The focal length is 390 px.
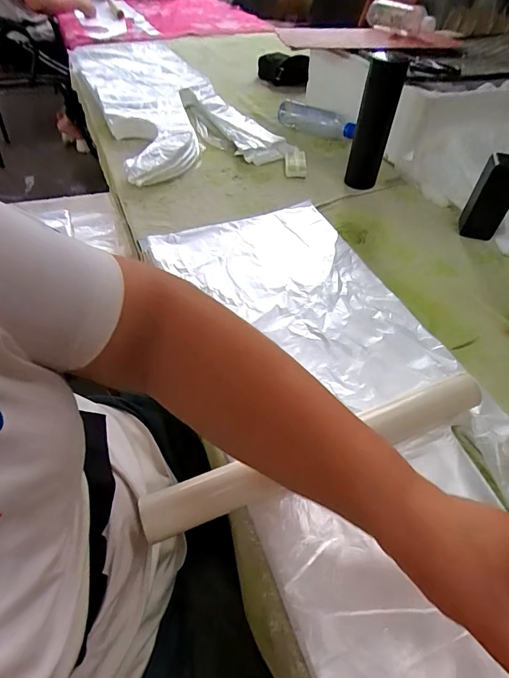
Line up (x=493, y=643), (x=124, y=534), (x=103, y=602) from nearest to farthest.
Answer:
(x=493, y=643), (x=103, y=602), (x=124, y=534)

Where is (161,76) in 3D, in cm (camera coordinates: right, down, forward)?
(-26.8, -75.4, 110.7)

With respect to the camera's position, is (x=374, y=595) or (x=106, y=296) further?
(x=374, y=595)

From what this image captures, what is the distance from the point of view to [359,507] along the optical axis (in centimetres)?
25.2

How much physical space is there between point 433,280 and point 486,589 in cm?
48.6

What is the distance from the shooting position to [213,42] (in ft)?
4.813

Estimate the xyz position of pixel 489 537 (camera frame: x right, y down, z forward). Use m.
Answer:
(0.138, 0.117, 0.228)

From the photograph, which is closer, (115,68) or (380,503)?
(380,503)

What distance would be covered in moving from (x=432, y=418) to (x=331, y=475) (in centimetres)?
21.3

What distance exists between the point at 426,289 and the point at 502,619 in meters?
0.475

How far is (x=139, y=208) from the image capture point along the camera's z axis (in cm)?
72.6

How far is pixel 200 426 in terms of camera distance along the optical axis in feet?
0.984

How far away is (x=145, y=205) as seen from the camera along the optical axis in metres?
0.736

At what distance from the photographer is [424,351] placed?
49.7 cm

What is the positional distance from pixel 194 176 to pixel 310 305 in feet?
1.462

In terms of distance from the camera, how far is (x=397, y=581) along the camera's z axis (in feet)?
1.066

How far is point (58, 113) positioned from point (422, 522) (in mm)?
2649

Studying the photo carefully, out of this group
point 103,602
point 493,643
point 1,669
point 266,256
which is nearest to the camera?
point 1,669

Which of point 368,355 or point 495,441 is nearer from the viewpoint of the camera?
point 495,441

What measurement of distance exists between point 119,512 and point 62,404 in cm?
13.8

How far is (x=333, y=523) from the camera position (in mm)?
355

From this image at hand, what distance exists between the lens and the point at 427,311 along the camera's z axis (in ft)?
1.903

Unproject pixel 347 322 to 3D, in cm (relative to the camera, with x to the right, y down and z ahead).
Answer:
(12.6, -2.3, 52.4)
